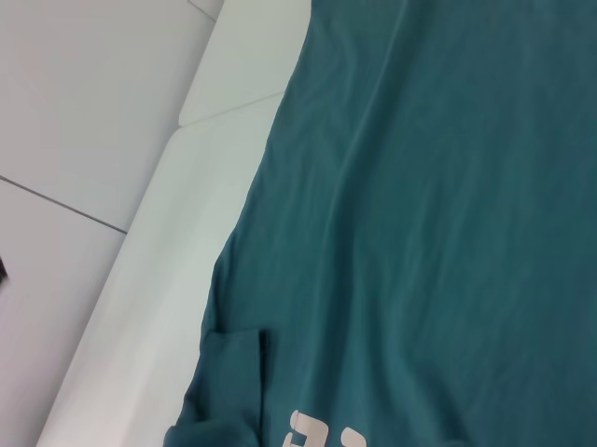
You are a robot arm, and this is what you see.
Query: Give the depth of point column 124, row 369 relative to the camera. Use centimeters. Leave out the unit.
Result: 67.6
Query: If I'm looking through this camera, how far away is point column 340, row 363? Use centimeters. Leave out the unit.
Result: 39.1
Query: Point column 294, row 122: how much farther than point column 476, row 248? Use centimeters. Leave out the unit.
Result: 24.2
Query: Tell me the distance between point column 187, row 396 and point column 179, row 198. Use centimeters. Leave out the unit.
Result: 32.4
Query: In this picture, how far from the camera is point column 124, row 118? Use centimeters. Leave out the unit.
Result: 87.4
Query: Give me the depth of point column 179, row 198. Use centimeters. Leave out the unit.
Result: 76.4
